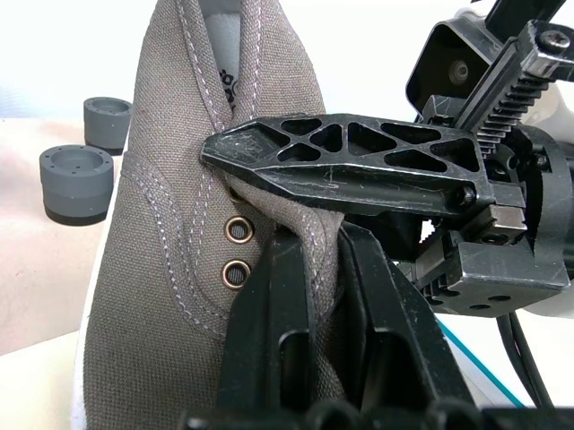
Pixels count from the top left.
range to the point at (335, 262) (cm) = 8
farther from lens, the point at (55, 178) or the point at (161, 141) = point at (55, 178)
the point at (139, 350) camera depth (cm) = 8
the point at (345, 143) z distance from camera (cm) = 9
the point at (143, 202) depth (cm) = 9
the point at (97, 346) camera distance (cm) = 8
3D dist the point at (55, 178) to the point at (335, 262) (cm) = 32
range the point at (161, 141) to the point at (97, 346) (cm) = 6
